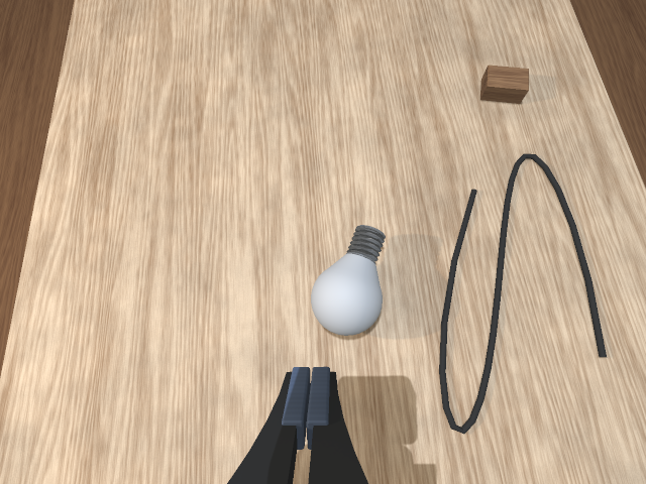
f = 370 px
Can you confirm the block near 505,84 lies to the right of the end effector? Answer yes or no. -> Yes
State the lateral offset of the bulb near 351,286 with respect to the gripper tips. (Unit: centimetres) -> Right by 2.0 centimetres
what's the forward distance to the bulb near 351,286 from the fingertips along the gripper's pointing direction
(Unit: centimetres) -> Approx. 13.3 centimetres
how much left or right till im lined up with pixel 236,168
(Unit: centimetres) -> Left by 8.9 centimetres
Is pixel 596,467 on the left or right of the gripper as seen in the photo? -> Right
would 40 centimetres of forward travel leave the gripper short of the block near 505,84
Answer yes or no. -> No
